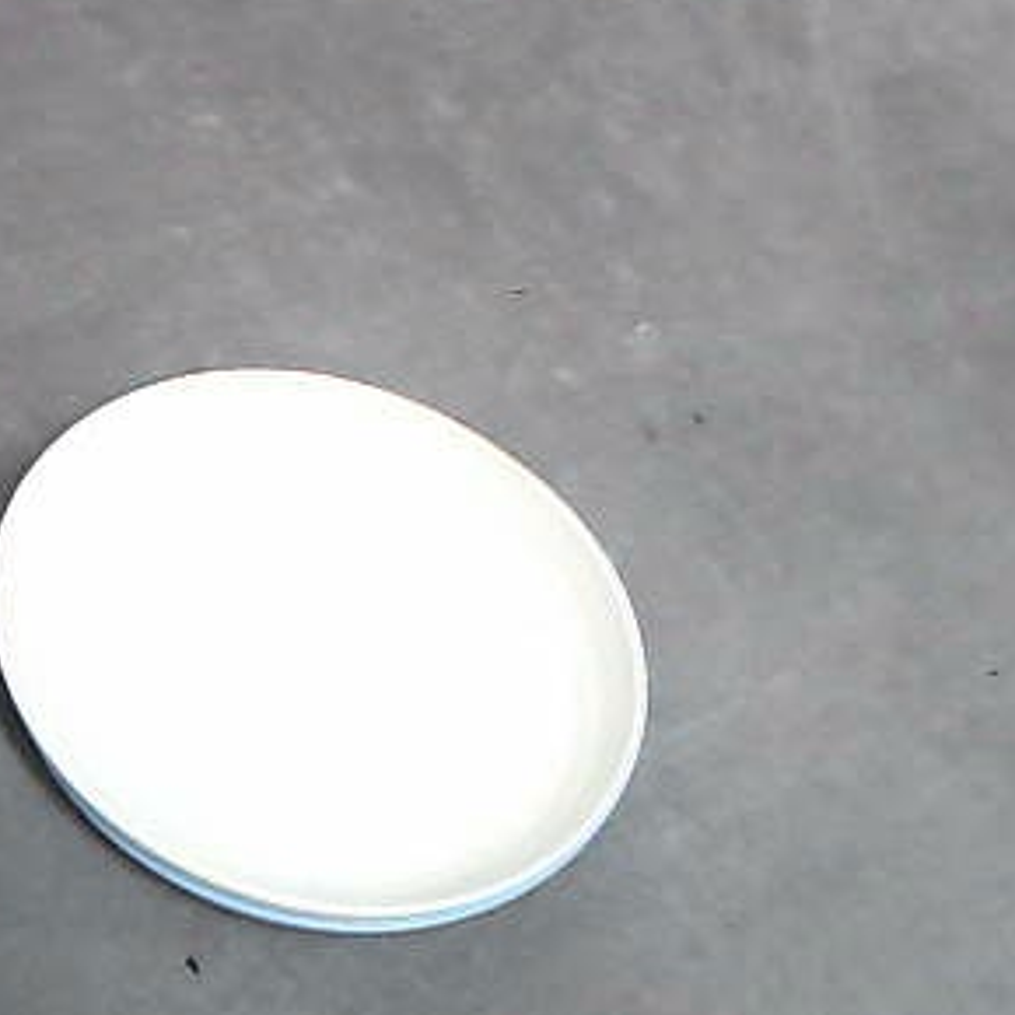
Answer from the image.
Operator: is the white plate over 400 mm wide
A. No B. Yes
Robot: A.
